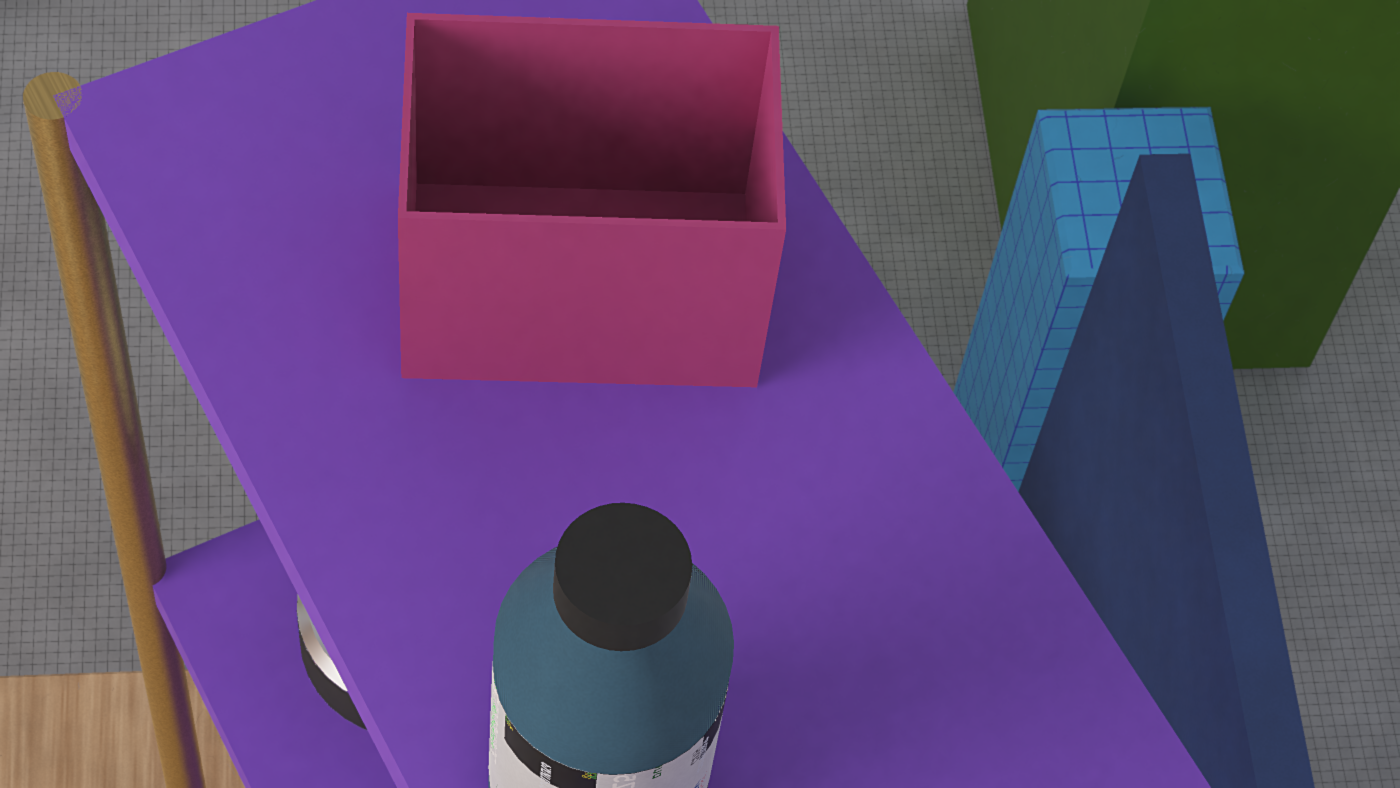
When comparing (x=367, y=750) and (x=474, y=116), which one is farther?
(x=367, y=750)

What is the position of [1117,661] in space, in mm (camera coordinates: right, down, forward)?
(111, 71, 774)

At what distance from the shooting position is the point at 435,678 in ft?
2.479

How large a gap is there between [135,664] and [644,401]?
1469mm

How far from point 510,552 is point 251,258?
0.118 metres

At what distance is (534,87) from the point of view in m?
0.791

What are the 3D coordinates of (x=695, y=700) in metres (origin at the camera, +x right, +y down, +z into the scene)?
(-0.001, 0.069, 0.655)

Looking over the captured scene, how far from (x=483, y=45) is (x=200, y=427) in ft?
5.158

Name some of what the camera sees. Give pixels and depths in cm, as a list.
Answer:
- bin (589, 156): 82.0 cm

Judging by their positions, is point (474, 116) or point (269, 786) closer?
point (474, 116)

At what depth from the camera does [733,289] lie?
76.4cm

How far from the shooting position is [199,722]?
1408mm

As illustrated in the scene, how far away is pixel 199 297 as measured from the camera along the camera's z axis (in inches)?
31.84

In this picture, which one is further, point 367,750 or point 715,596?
point 367,750

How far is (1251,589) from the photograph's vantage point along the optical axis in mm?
1024

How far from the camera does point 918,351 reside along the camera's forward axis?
32.20 inches

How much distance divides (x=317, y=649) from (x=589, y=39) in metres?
0.351

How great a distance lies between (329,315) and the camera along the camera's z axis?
0.809m
